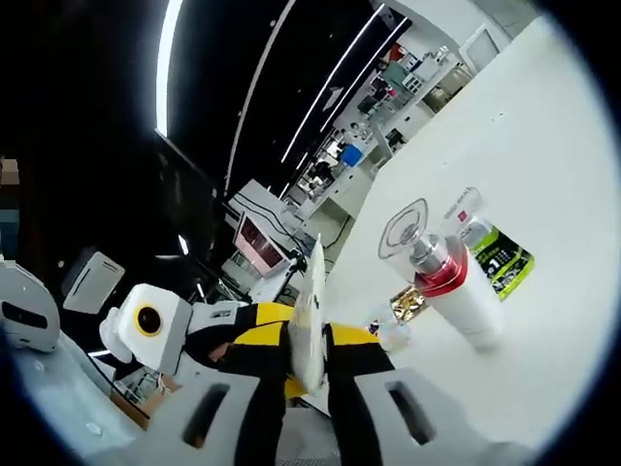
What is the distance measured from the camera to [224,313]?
154mm

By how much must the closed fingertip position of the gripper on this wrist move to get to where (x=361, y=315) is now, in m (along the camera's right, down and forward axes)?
(0.093, 0.105, 0.240)

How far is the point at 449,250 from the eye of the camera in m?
0.10

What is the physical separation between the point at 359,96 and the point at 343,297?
5.59m

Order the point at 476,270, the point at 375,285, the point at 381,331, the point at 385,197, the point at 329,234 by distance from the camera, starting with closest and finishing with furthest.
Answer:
1. the point at 476,270
2. the point at 381,331
3. the point at 375,285
4. the point at 385,197
5. the point at 329,234

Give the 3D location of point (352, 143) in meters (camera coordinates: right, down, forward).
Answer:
(0.680, -1.363, 2.852)

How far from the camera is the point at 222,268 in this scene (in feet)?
17.90

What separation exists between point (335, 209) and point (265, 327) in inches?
155.10

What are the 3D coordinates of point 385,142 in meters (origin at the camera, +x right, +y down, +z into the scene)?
(0.777, -0.907, 1.802)

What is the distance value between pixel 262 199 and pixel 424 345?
4.87 meters

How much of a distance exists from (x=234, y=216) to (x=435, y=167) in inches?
30.19

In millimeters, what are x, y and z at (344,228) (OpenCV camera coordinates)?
(699, -82, 3835)

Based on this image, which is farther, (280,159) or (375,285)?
(280,159)

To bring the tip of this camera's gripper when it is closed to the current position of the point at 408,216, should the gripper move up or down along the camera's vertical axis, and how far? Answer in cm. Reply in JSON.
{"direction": "up", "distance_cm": 6.6}

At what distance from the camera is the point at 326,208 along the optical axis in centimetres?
391.7

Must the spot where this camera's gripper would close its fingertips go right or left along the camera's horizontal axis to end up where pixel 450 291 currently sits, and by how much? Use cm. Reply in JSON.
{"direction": "right", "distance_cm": 7.4}

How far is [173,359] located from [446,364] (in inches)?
10.45

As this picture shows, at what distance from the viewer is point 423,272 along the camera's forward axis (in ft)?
0.35

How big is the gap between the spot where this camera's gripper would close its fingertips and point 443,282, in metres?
0.08

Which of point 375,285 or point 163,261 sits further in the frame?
point 163,261

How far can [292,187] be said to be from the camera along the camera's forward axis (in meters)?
5.68

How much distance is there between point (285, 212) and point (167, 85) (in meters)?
3.43

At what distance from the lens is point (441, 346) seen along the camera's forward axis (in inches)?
6.68

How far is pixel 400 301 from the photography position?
0.963ft

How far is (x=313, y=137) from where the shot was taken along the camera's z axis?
205.73 inches

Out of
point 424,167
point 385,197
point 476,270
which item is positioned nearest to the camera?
point 476,270

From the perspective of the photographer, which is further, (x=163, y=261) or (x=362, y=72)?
(x=362, y=72)
